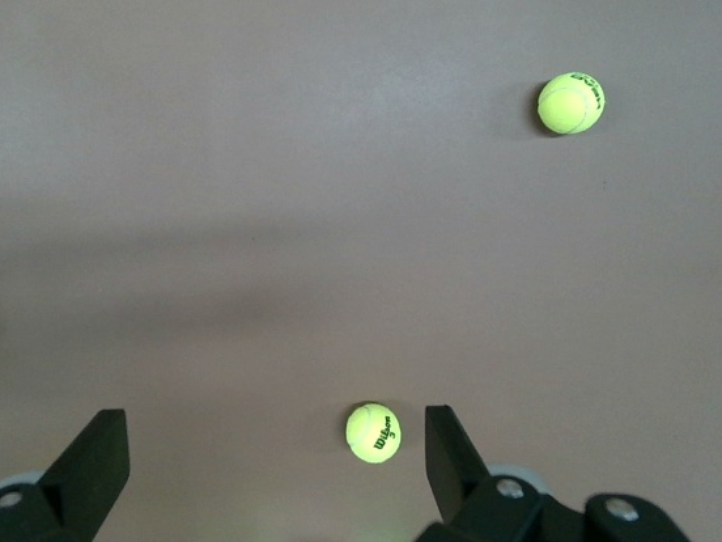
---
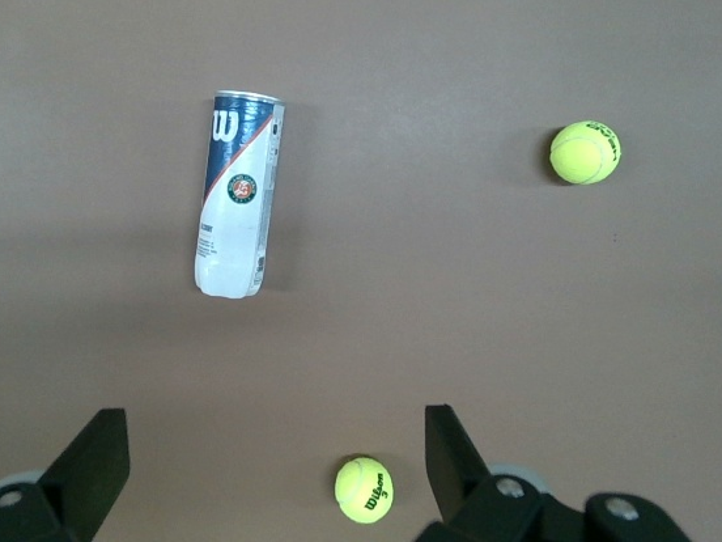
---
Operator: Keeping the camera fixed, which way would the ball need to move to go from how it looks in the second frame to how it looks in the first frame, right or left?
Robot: Left.
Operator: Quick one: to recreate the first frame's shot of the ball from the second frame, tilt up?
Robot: Yes.
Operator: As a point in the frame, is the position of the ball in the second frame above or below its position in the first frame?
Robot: Above.
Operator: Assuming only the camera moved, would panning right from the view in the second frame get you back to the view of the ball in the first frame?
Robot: Yes.
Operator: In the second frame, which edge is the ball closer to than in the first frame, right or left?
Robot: Right.
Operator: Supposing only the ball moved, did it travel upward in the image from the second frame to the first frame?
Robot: No.
